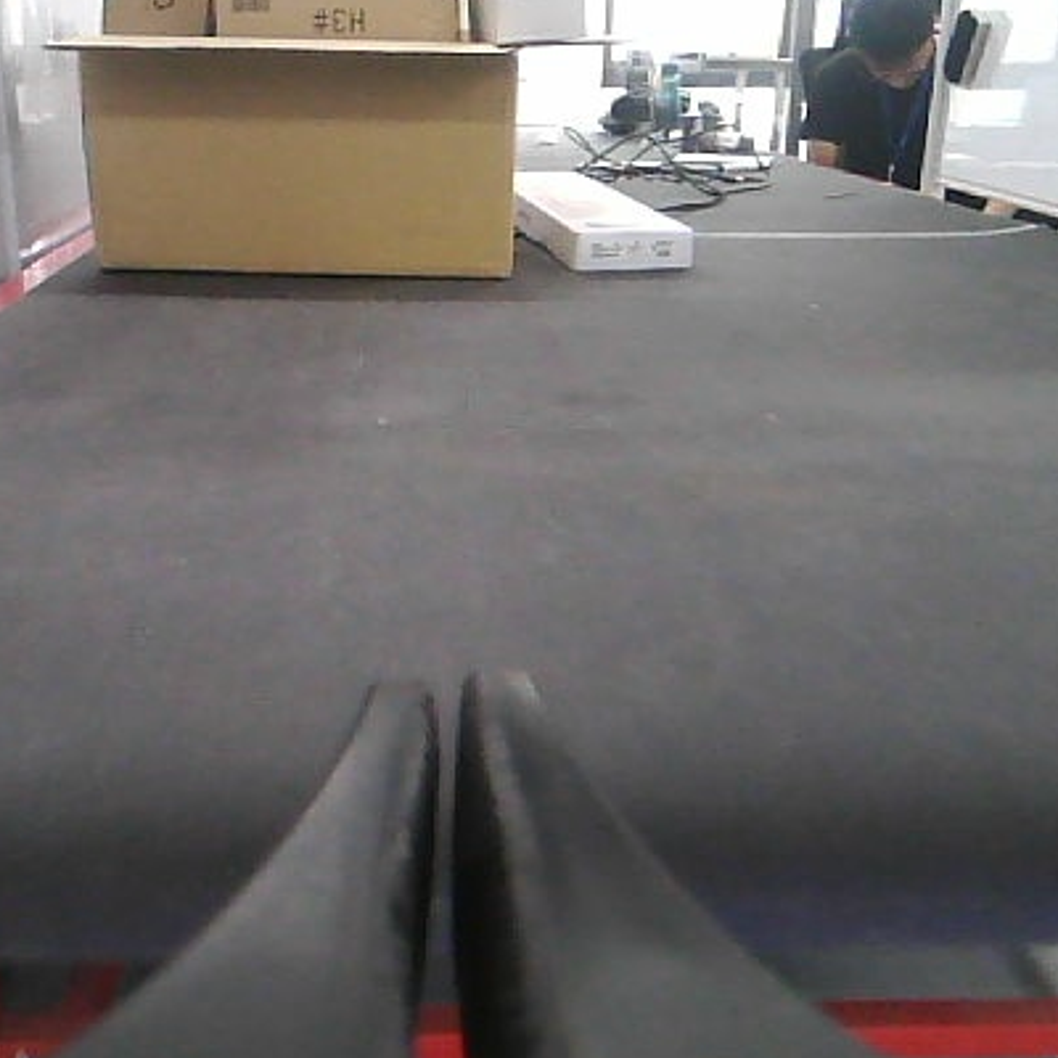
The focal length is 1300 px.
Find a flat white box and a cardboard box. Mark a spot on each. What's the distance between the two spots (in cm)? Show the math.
Flat white box: at (604, 226), depth ≈ 147.9 cm
Cardboard box: at (302, 157), depth ≈ 136.0 cm
Offset across the image ≈ 33.2 cm
Depth offset = 147.9 - 136.0 = 11.9 cm
Distance = √(offset across the image² + depth offset²) = √(33.2² + 11.9²) = 35.3 cm
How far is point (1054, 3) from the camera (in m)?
1.83
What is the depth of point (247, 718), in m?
0.52
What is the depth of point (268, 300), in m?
1.28
